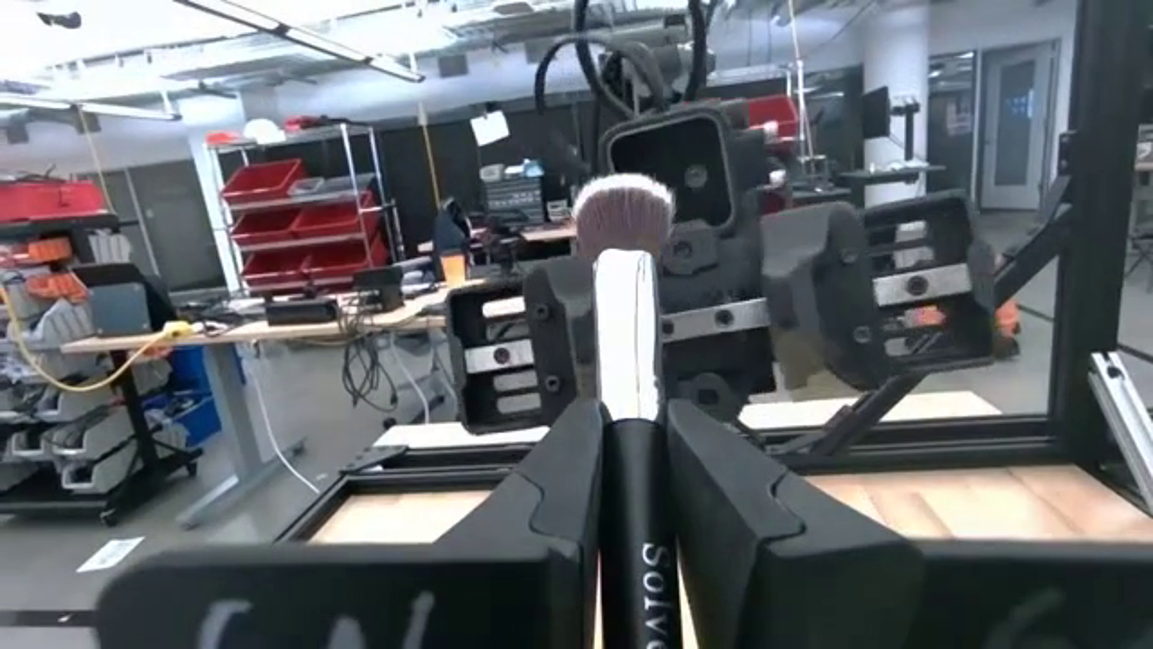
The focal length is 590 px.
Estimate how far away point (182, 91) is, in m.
4.64
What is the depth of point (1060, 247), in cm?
49.2
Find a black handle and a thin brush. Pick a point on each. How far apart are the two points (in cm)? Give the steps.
Black handle: pixel (638, 529), depth ~ 9.2 cm
Thin brush: pixel (626, 206), depth ~ 12.2 cm
Difference in the image plane ~ 5.7 cm
Depth difference = 12.2 - 9.2 = 3.0 cm
Total distance = sqrt(difference in the image plane**2 + depth difference**2) = sqrt(5.7**2 + 3.0**2) = 6.4 cm
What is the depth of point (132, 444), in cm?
252.6
